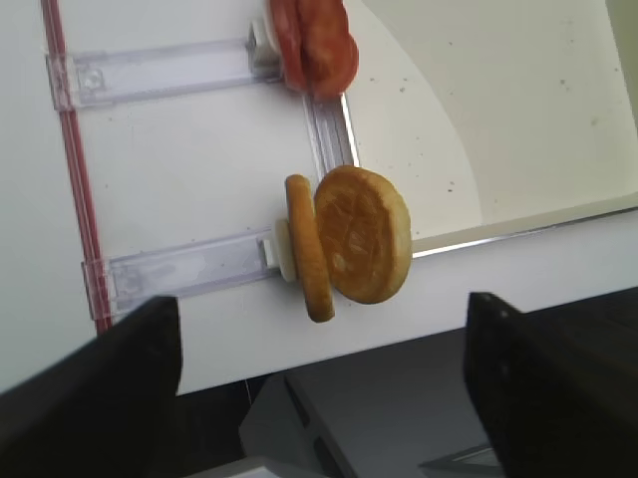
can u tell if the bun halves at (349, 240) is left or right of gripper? Easy: right.
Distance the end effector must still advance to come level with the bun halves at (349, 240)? 17.9 cm along the approach axis.
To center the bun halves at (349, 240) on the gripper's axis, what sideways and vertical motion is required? Move 1.9 cm right and 5.7 cm down.
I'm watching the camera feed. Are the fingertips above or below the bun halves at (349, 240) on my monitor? In the photo, the fingertips are below the bun halves at (349, 240).
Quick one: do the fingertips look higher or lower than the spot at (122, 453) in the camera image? In the camera image, the fingertips appear higher than the spot at (122, 453).
